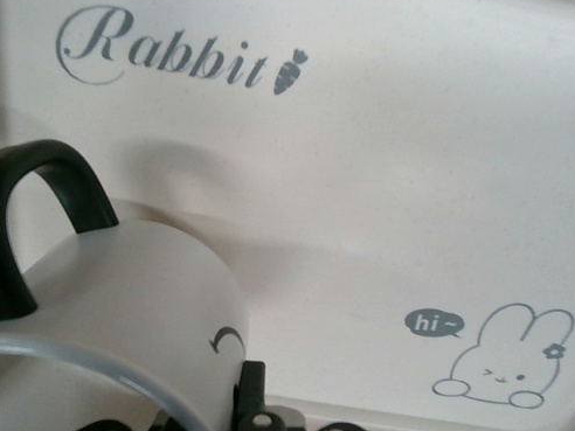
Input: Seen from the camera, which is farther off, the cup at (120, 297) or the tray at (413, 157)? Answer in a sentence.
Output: When the cup at (120, 297) and the tray at (413, 157) are compared by camera distance, the farther is the tray.
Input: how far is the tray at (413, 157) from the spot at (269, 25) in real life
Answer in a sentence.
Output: The 3D distance between the spot at (269, 25) and the tray at (413, 157) comes to 0.072 metres.
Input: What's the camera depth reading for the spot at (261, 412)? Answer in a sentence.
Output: Seen from the camera, the spot at (261, 412) lies at a depth of 0.122 metres.
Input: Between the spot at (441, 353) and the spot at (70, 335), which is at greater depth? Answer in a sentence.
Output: As for the spot at (441, 353) and the spot at (70, 335), the farther away is the spot at (441, 353).
